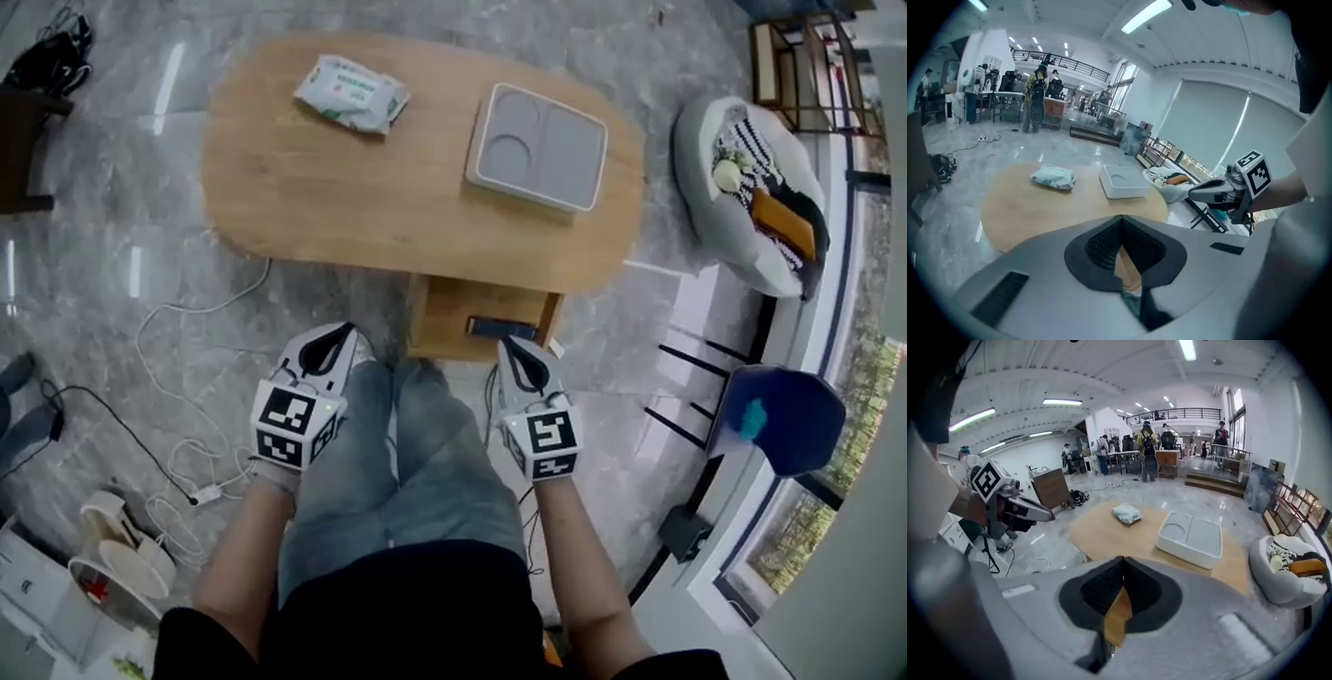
Prompt: I want to know how far the table at (1107, 532) is from the camera. I need it in meters.
Response: About 0.55 meters from the camera.

Prompt: is the spot at (1099, 442) nearer to camera compared to the spot at (1161, 482)
Response: no

Prompt: Give the depth of the spot at (1146, 465) relative to the camera. I need it in meters.
Response: About 2.25 meters from the camera.

Prompt: How far does the camera sit from the spot at (1099, 422) in meters?
Response: 3.57 meters or so.

Prompt: i need the depth for the spot at (1171, 467)
I need it in meters.
Response: Approximately 2.59 meters.

